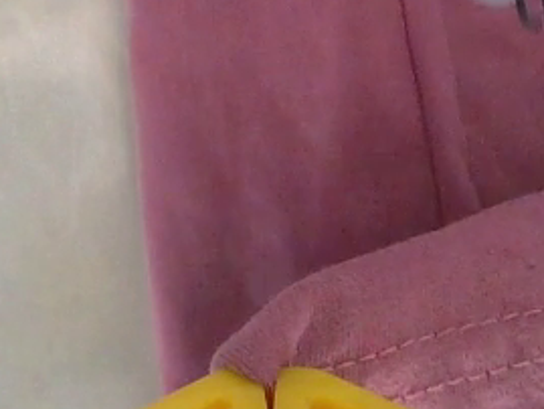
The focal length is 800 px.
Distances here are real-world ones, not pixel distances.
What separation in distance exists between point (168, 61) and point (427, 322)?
9.8 cm

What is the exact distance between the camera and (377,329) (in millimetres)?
96

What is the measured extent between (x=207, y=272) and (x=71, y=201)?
3.4 centimetres

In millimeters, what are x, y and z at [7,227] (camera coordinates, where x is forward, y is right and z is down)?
(168, -56, 5)

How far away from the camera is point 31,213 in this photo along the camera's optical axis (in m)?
0.169

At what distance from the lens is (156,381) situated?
18.0 cm

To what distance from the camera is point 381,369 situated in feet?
0.313

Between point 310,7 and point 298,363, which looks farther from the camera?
point 310,7

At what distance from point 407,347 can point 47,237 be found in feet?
0.322

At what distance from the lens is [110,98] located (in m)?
0.172

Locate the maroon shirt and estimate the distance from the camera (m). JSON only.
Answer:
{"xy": [278, 31], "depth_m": 0.182}

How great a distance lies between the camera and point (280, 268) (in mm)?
186

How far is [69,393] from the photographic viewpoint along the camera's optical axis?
17.5 cm

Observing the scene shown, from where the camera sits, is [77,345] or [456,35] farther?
[456,35]

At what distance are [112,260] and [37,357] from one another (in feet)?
0.083

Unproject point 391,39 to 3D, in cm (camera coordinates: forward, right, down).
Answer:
(19.1, 2.9, -4.0)

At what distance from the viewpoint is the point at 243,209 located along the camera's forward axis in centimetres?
18.3

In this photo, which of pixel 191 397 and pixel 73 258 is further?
pixel 73 258
